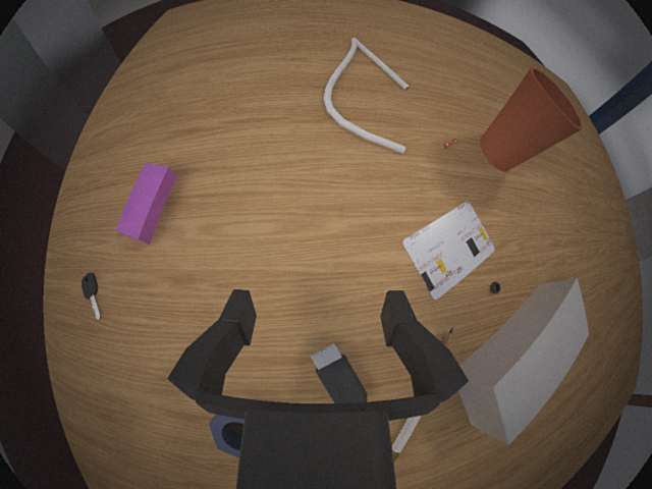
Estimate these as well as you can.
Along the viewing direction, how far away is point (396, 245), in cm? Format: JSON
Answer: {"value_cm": 17.9}
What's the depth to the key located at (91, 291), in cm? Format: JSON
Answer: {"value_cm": 13.9}
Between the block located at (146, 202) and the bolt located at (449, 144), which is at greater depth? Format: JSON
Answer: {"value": "bolt"}
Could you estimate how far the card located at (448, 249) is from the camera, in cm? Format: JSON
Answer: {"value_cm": 18.2}
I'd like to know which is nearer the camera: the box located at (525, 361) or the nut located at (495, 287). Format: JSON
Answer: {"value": "box"}
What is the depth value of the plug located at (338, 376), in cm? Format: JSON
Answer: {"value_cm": 14.2}
